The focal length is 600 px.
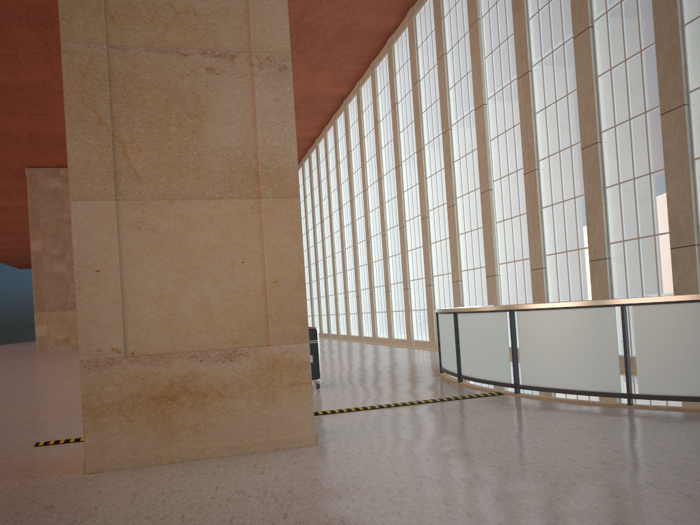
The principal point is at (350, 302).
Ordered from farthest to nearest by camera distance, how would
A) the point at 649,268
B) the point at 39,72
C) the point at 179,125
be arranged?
the point at 39,72
the point at 649,268
the point at 179,125

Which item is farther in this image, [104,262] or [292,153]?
[292,153]

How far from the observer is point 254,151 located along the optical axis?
27.9ft

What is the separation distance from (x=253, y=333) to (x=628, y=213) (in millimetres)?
13216

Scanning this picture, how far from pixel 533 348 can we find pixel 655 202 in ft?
25.1

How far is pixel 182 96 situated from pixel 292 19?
1036 inches

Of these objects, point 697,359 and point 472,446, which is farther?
point 697,359

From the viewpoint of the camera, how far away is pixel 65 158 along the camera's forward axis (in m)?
54.7

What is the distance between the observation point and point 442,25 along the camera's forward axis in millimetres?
27924

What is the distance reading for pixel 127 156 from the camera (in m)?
8.04

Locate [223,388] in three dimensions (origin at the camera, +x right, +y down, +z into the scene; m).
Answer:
(-1.72, 1.18, 8.25)

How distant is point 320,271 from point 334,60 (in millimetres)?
22299

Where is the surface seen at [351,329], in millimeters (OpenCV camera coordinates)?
(132, 2132, 46607)

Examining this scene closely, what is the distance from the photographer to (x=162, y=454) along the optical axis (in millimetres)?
7981

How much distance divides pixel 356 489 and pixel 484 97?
21.7 meters

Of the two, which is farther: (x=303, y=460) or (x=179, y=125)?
(x=179, y=125)

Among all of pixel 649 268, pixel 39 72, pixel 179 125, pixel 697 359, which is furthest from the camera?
pixel 39 72

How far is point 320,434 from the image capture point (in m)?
9.30

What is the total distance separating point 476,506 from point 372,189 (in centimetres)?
3529

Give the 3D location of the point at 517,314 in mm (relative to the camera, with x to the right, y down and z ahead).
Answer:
(3272, 246, 11794)

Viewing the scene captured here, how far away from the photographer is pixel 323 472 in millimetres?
7079

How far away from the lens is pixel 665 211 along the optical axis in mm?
16000

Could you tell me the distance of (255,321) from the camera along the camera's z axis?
8424 millimetres
